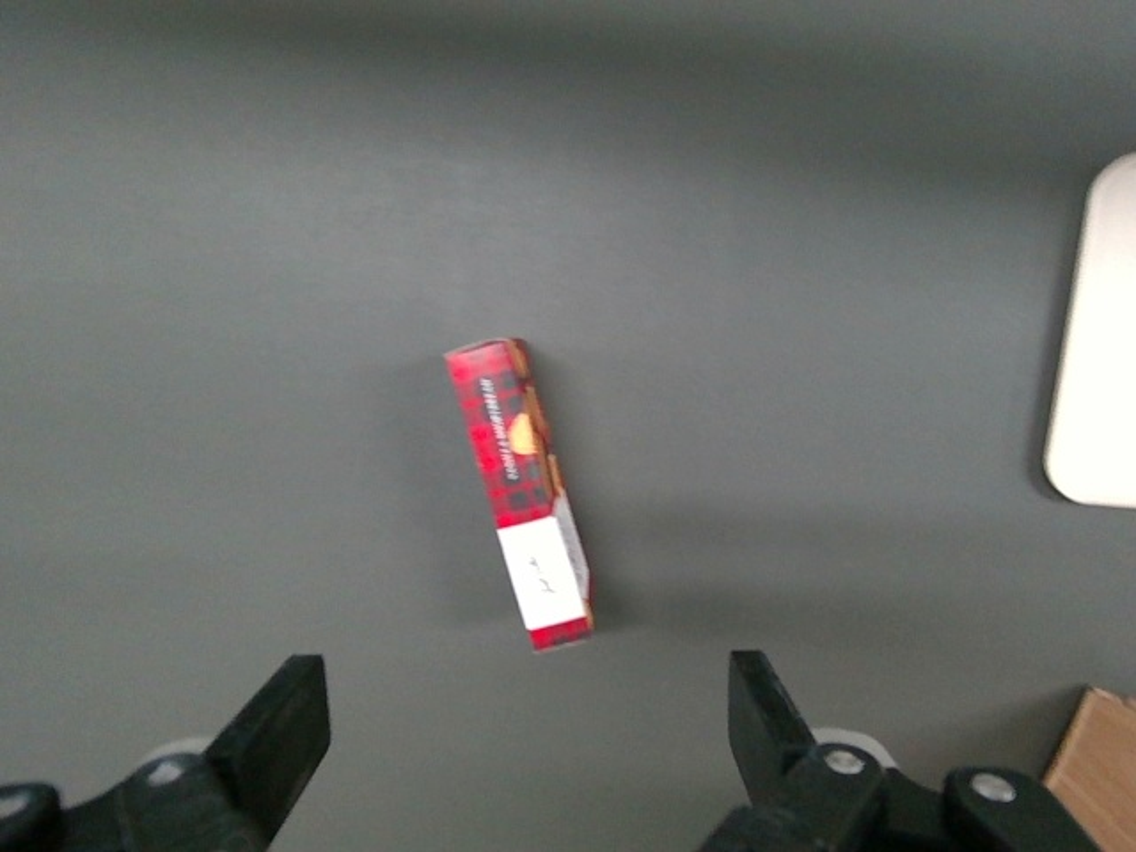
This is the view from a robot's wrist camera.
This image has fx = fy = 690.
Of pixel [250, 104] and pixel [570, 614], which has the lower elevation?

Pixel [250, 104] is lower.

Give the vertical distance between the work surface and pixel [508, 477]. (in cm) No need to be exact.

Its height is 10cm.

